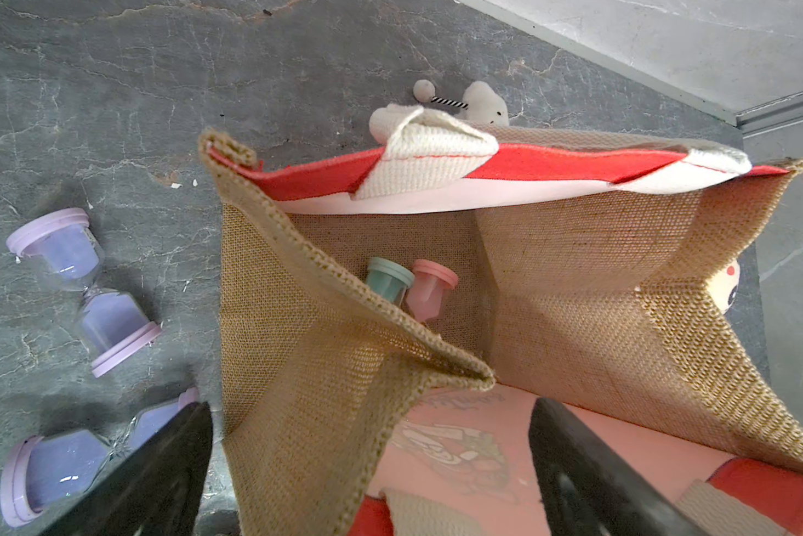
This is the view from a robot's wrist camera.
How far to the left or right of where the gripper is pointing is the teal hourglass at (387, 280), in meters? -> 0.014 m right.
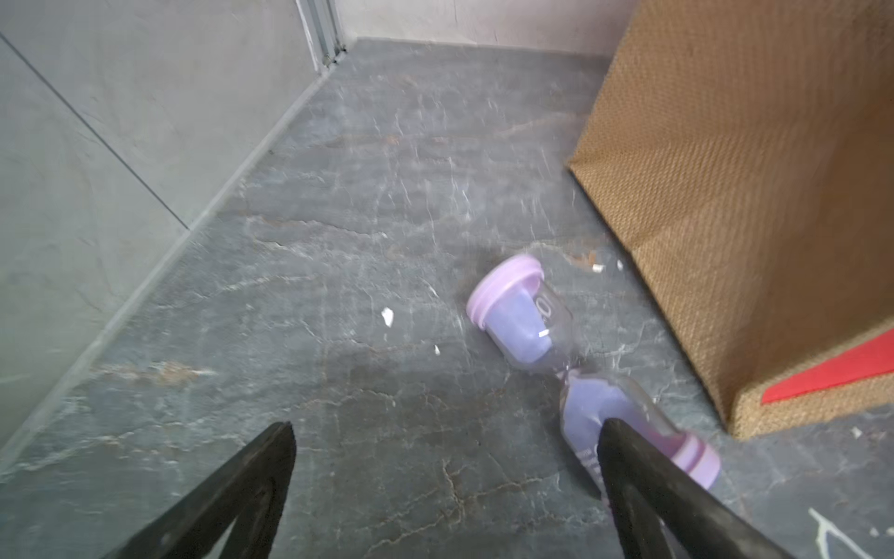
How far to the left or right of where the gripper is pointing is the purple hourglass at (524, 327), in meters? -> 0.037 m right.
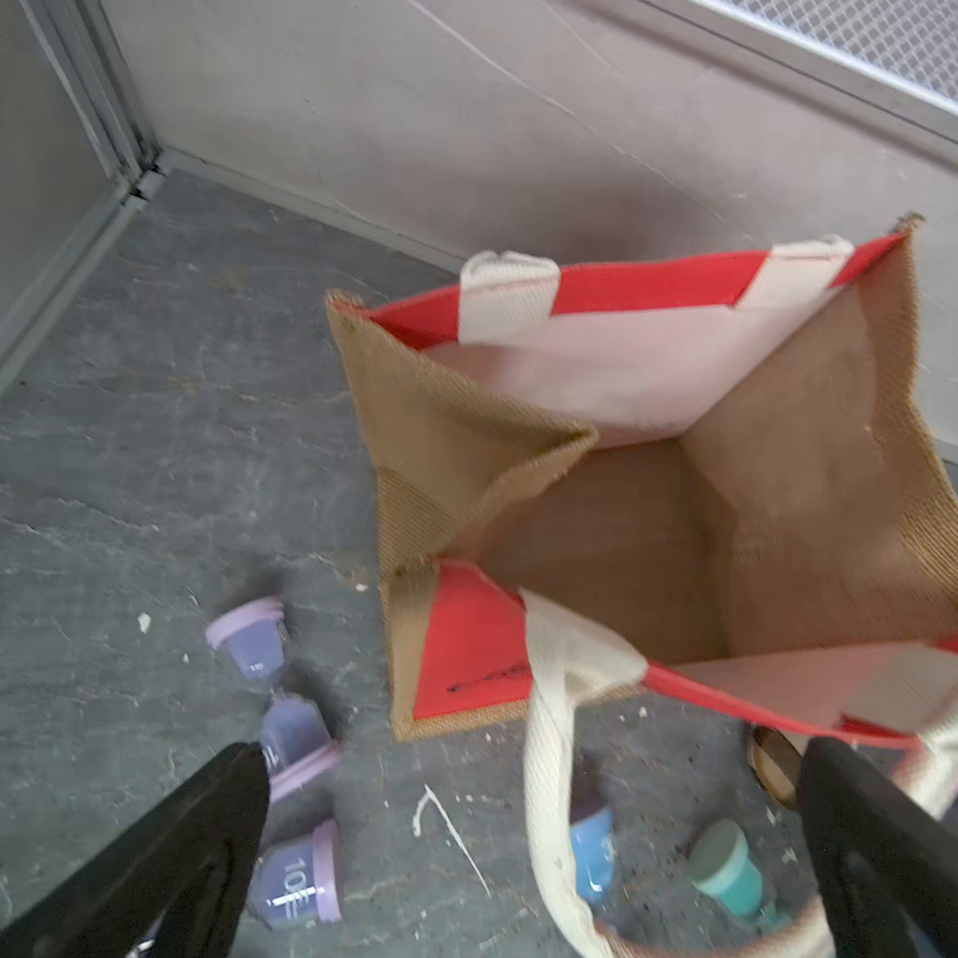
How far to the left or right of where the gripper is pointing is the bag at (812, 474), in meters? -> 0.146 m right.
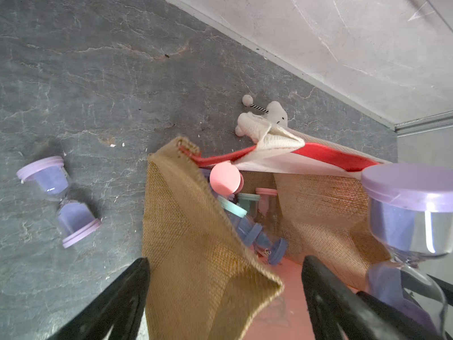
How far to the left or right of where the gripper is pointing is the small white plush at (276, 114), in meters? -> 0.101 m right.
